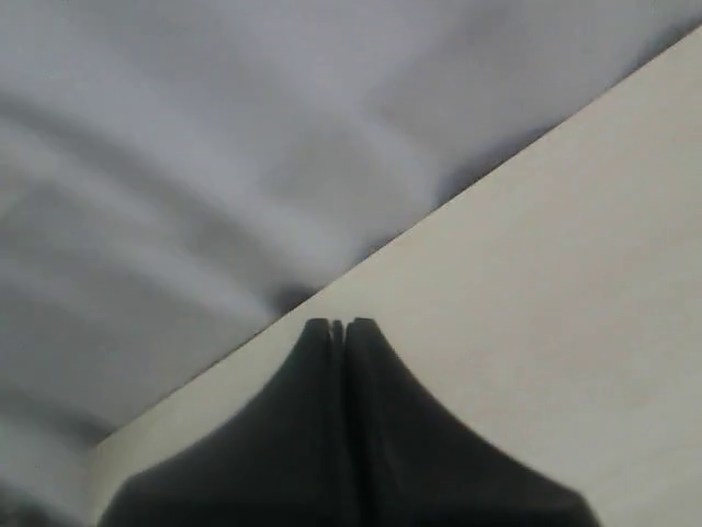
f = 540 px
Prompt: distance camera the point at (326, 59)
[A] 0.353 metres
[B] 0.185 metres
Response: A

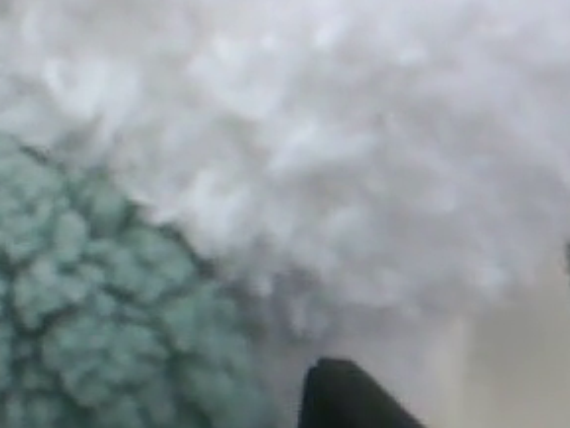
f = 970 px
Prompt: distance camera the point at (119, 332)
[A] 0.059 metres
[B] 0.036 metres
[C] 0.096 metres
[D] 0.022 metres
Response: C

